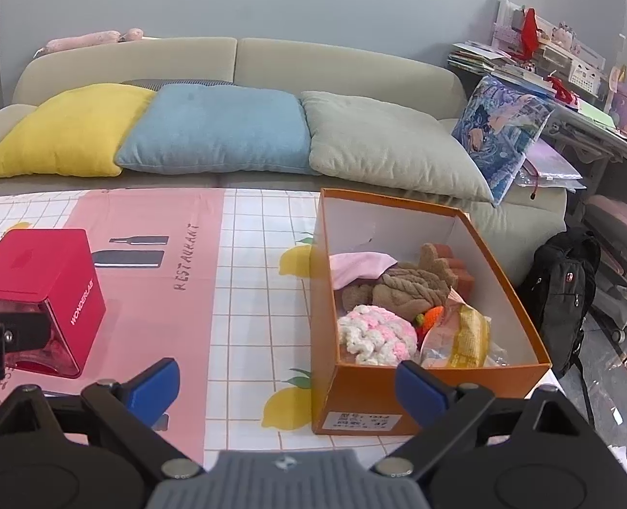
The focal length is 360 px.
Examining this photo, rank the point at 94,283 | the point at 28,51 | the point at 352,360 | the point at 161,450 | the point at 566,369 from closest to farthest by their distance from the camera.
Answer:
the point at 161,450
the point at 352,360
the point at 94,283
the point at 566,369
the point at 28,51

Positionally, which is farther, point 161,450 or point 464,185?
point 464,185

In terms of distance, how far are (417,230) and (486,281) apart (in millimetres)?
145

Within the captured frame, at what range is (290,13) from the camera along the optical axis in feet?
4.24

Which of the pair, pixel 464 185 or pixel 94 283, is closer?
pixel 94 283

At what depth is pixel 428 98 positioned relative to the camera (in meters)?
1.39

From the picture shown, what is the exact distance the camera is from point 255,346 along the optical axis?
1.325 feet

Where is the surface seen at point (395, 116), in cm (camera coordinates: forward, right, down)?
(91.9, 22.5, -37.4)

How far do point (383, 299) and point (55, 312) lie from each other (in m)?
0.34

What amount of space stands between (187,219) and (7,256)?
1.097 feet

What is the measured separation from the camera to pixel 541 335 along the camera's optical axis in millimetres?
840

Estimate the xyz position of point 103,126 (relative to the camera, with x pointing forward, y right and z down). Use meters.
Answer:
(0.694, -0.471, -0.302)

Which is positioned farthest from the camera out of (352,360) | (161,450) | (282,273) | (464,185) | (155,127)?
(464,185)

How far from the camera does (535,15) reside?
4.119 feet

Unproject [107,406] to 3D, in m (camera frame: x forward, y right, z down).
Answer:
(0.074, -0.051, 0.038)

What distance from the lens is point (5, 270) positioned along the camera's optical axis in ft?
0.88

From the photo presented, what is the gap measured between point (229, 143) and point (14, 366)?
0.58m

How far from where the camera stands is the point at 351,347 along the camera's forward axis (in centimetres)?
31.0

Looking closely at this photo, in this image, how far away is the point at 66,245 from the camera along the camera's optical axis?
318 mm

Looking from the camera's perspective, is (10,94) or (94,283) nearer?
(94,283)

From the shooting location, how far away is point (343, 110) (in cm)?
86.9

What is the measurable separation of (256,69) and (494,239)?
40.24 inches

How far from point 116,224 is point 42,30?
4.724ft
